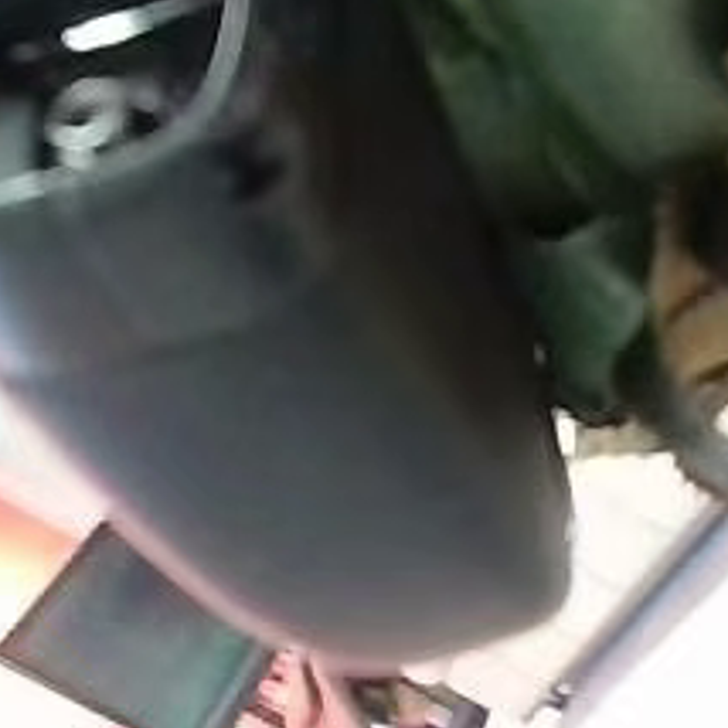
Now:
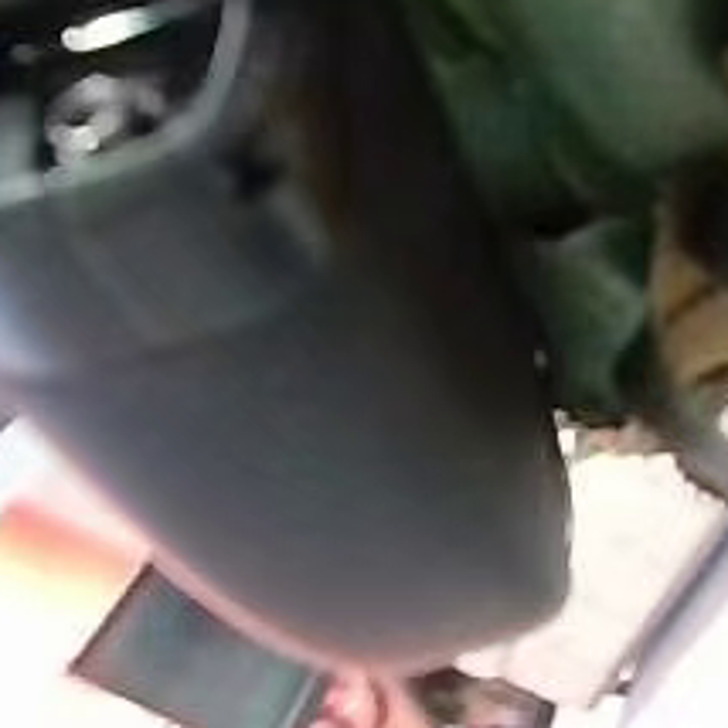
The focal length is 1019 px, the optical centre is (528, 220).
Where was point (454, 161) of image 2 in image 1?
on the gripper
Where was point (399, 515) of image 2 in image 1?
on the gripper
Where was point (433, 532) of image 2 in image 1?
on the gripper
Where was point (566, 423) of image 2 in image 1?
on the gripper
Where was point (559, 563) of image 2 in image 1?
on the gripper
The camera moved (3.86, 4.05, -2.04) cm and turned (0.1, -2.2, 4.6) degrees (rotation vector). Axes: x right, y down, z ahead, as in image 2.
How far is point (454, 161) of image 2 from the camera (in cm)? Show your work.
Same point in image 1: it moves with the camera, so can't triangulate
Depth ≈ 6.8 cm
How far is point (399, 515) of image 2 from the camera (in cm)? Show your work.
Same point in image 1: it moves with the camera, so can't triangulate
Depth ≈ 7.6 cm
